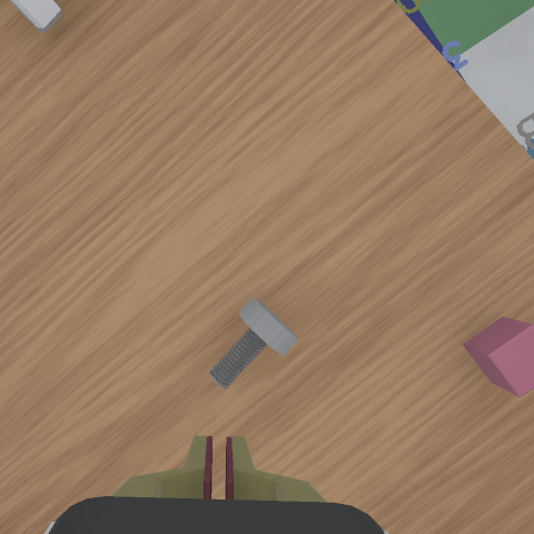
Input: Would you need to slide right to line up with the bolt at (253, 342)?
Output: Yes.
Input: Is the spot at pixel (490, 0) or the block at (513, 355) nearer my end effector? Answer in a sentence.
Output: The block at (513, 355), it's closer.
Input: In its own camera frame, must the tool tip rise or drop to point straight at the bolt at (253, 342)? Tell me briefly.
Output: Up.
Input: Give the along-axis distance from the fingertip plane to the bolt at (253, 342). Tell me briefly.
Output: About 0.042 m.
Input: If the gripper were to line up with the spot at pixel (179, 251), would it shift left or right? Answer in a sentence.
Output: I'd say left.
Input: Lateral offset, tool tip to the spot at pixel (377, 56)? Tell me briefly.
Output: Something like 0.077 m to the right.
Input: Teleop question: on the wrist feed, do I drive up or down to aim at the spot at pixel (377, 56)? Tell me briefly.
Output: Should be up.
